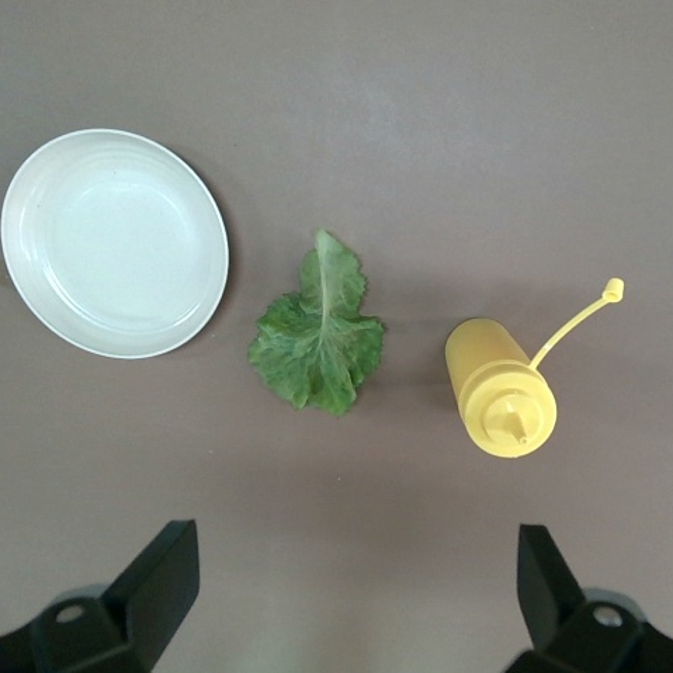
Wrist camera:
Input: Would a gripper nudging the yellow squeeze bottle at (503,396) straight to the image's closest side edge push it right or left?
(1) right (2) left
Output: 1
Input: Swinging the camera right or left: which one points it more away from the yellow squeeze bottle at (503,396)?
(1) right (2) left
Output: 2
